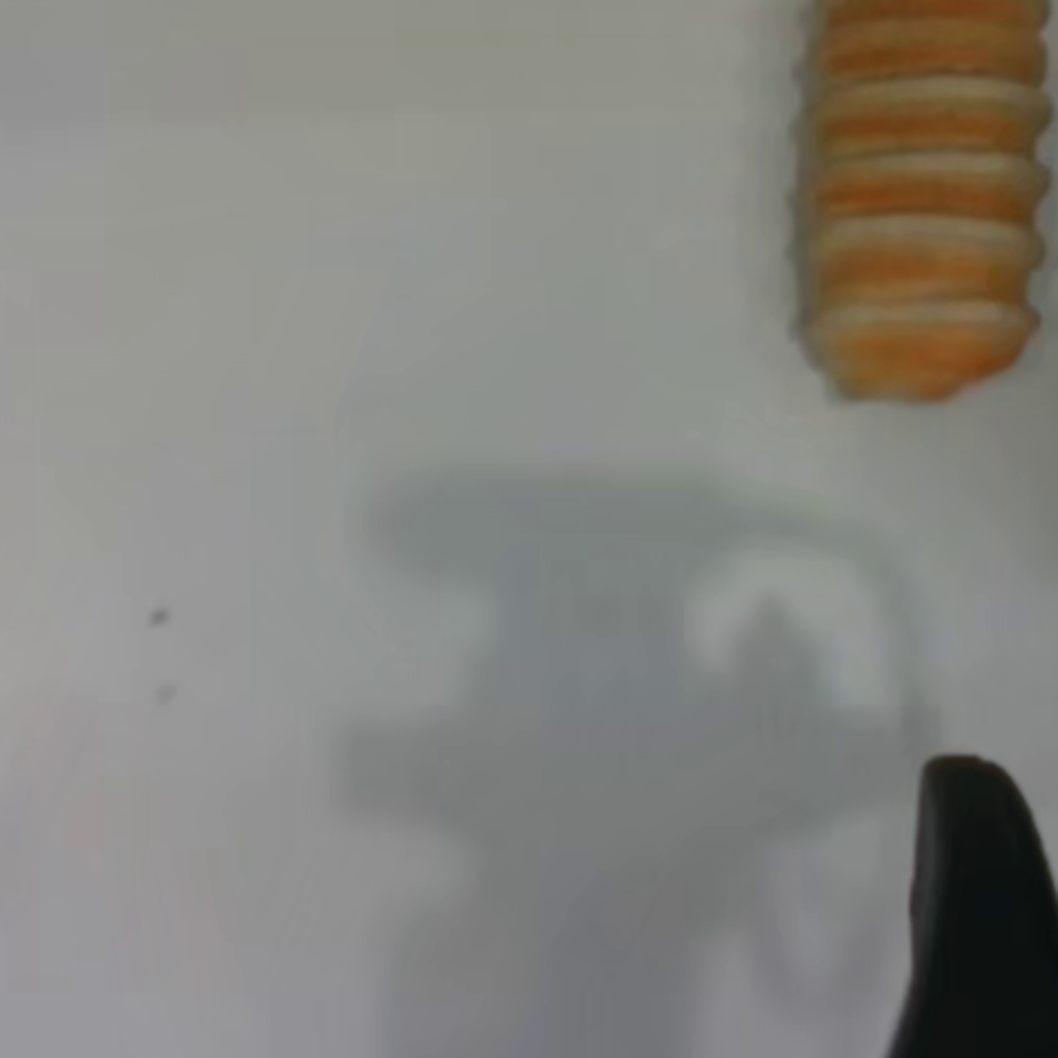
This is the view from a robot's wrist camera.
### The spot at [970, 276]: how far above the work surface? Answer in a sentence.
Relative to the work surface, the height of the spot at [970, 276] is 1.5in.

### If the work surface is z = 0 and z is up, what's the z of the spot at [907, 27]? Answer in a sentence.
Relative to the work surface, the height of the spot at [907, 27] is 1.5in.

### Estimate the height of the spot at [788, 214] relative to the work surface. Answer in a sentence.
Measured up from the work surface, the spot at [788, 214] is at 0.0in.

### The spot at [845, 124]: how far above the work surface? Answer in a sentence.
The spot at [845, 124] is 1.2in above the work surface.

